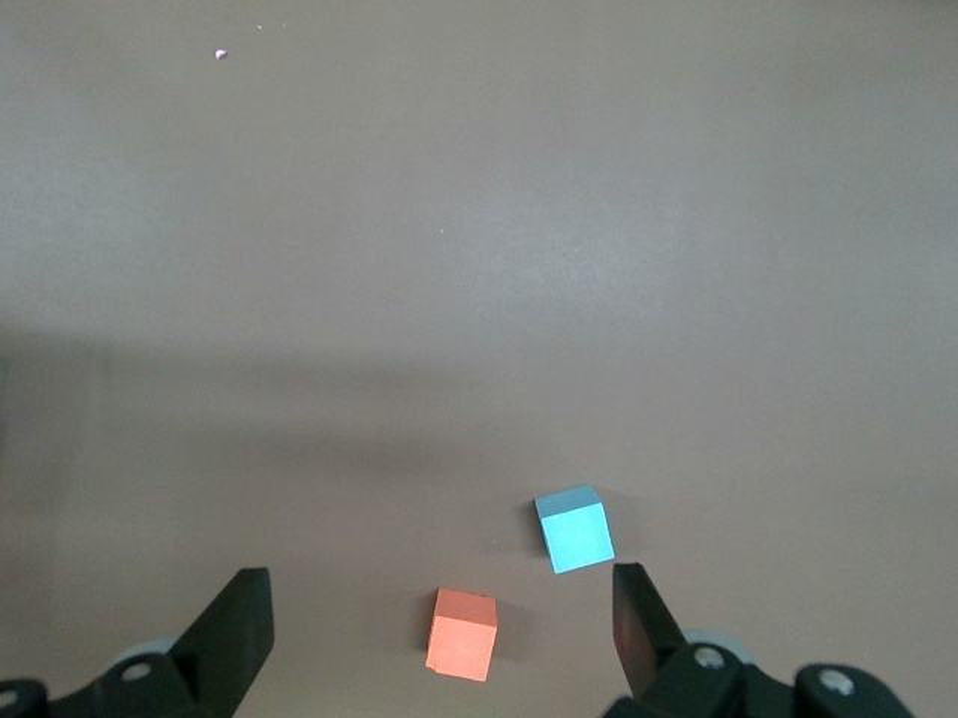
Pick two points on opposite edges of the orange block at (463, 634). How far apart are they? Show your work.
True span ≈ 6.2 cm
Edge pixels: (431, 628), (493, 640)
Span in pixels = √((493 − 431)² + (640 − 628)²) = 63 px
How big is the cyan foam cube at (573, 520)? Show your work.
True span ≈ 7.5 cm
Edge pixels: (565, 491), (586, 566)
Span in pixels = √((586 − 565)² + (566 − 491)²) = 78 px
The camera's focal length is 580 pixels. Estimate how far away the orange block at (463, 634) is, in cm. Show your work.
Distance = focal length × true span ÷ span in pixels = 580 × 6.2 ÷ 63 = 57.1 cm
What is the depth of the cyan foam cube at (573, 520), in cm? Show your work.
Distance = focal length × true span ÷ span in pixels = 580 × 7.5 ÷ 78 = 55.8 cm
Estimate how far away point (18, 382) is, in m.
0.583
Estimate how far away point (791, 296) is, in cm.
59.3
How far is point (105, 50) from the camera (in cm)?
55.0
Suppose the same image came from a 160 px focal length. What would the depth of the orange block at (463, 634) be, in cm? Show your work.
Distance = focal length × true span ÷ span in pixels = 160 × 6.2 ÷ 63 = 15.7 cm
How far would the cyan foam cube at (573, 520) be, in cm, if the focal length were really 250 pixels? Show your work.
Distance = focal length × true span ÷ span in pixels = 250 × 7.5 ÷ 78 = 24.0 cm
